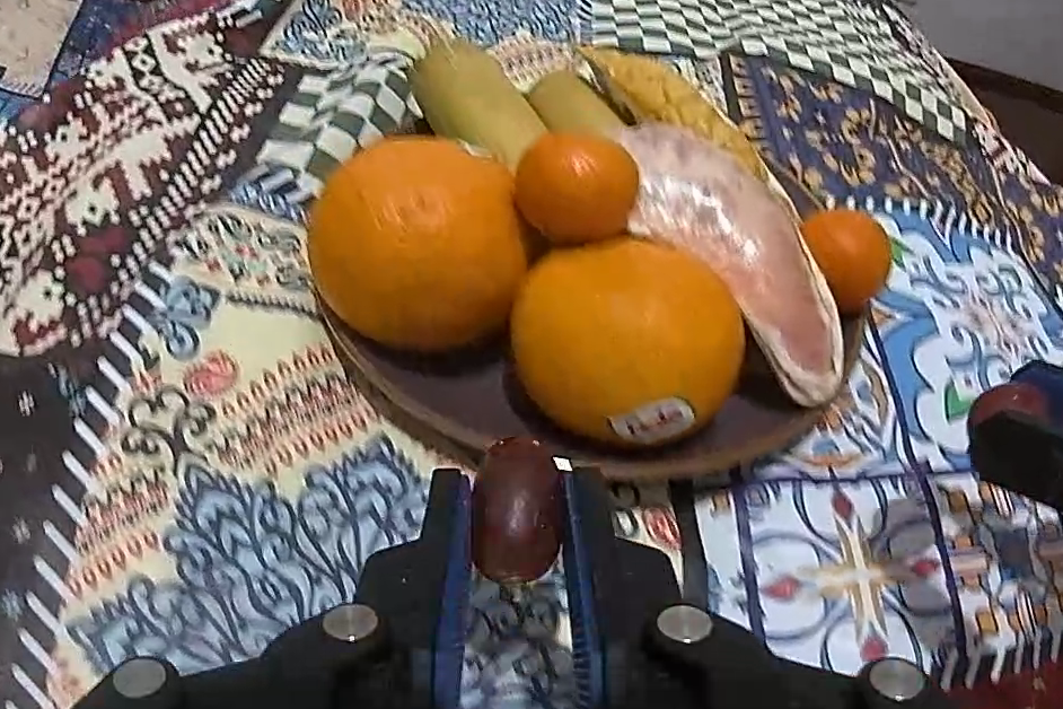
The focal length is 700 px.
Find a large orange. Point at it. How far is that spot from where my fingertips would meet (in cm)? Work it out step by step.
Where the fingertips would meet: at (520, 496), depth ≈ 13.1 cm
Large orange: at (415, 236), depth ≈ 17.5 cm
Forward = object depth - fingertip depth = 17.5 - 13.1 = 4.4 cm
Right of the fingertips ≈ -2.7 cm
Down from the fingertips ≈ -5.5 cm
Distance = sqrt(forward^2 + right^2 + down^2) = sqrt(4.4^2 + (-2.7)^2 + (-5.5)^2) = 7.5 cm
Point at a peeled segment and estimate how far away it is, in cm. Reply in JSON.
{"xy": [703, 206], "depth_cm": 19.9}
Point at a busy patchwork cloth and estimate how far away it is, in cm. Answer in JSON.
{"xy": [70, 430], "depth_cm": 16.1}
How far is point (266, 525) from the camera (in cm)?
16.6
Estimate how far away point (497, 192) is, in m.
0.186
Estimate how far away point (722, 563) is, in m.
0.182
